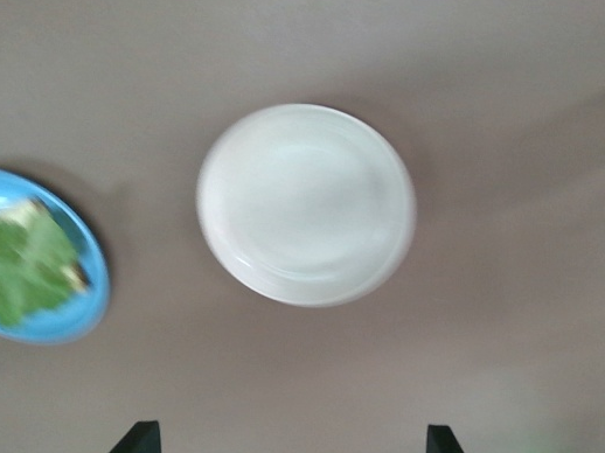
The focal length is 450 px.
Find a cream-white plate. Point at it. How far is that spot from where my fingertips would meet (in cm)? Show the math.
Where the fingertips would meet: at (297, 433), depth ≈ 16.4 cm
Cream-white plate: at (307, 202), depth ≈ 44.1 cm
Forward = object depth - fingertip depth = 44.1 - 16.4 = 27.7 cm
Right of the fingertips ≈ -0.8 cm
Down from the fingertips ≈ -12.5 cm
Distance = √(forward² + right² + down²) = √(27.7² + (-0.8)² + (-12.5)²) = 30.4 cm
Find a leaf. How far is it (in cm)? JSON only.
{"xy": [12, 264], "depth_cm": 46.7}
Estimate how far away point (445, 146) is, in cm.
41.4
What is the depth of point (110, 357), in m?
0.55
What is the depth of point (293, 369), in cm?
54.3
